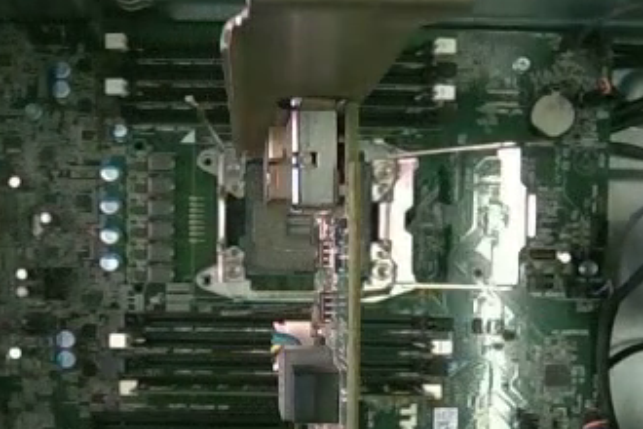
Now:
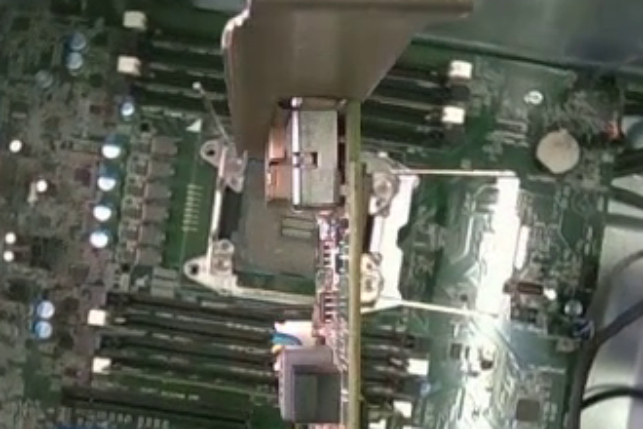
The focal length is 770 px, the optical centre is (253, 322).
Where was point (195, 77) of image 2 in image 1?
[184, 89]
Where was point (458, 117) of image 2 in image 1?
[449, 94]
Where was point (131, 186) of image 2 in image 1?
[133, 206]
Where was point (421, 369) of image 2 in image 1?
[446, 349]
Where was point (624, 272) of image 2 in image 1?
[636, 225]
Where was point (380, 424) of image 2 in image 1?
[411, 408]
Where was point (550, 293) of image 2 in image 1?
[563, 256]
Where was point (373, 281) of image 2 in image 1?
[386, 268]
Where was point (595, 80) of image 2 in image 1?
[581, 39]
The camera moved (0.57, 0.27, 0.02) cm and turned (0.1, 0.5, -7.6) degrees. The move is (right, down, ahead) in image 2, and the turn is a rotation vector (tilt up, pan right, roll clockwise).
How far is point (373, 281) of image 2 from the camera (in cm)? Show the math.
Match in image 1: (386, 268)
Lens distortion: small
With the camera's turn undone = (386, 268) rotated by (-0.1, -0.5, 7.6) degrees = (385, 287)
Parallax in x = 385 - 373 = 12 px
Pixels from centre = 385 - 253 = 132 px
Depth = (focal length × move right - pixels from centre × move ahead) / parallax = (770 × 0.57 - 132 × 0.02) / 12 = (438.9 - 2.64) / 12 = 436.26 / 12 = 36.4 cm
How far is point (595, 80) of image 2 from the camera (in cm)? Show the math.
Match in image 1: (581, 39)
Lens distortion: small
With the camera's turn undone = (581, 39) rotated by (-0.1, -0.5, 7.6) degrees = (607, 87)
Parallax in x = 607 - 595 = 12 px
Pixels from centre = 607 - 253 = 354 px
Depth = (focal length × move right - pixels from centre × move ahead) / parallax = (770 × 0.57 - 354 × 0.02) / 12 = (438.9 - 7.08) / 12 = 431.82 / 12 = 36.0 cm
